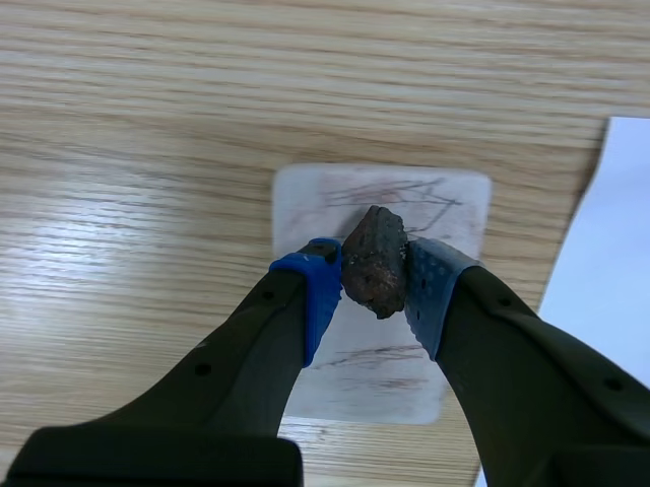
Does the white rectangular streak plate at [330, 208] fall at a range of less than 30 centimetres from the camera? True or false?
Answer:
True.
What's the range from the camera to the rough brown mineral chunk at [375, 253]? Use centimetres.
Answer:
12.4 centimetres.
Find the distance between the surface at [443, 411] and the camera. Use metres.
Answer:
0.170 metres.
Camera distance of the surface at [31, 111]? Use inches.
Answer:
4.8 inches.
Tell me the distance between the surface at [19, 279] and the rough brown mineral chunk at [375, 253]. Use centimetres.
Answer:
13.5 centimetres.
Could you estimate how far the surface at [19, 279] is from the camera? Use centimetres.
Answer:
15.0 centimetres.
